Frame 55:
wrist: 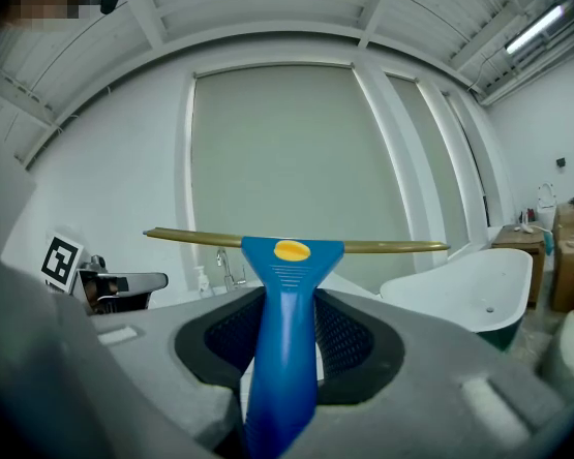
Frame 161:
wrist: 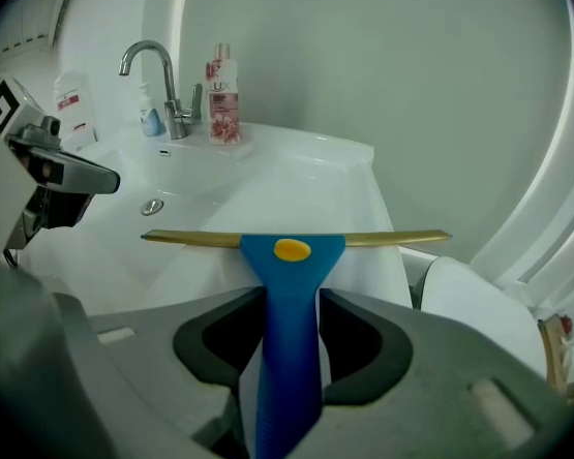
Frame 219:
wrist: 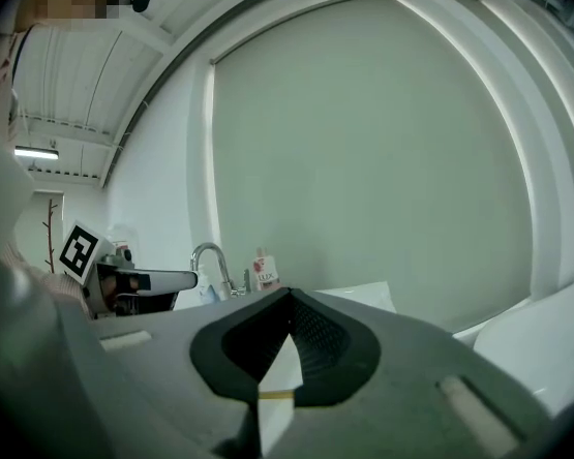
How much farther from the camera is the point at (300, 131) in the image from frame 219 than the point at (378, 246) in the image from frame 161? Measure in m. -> 0.453 m
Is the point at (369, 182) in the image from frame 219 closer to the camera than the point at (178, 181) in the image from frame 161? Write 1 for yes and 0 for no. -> 0
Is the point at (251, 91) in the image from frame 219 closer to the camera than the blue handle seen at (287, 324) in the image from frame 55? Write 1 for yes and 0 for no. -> 0
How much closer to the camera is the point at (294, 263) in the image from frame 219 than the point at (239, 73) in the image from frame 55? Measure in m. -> 0.292 m
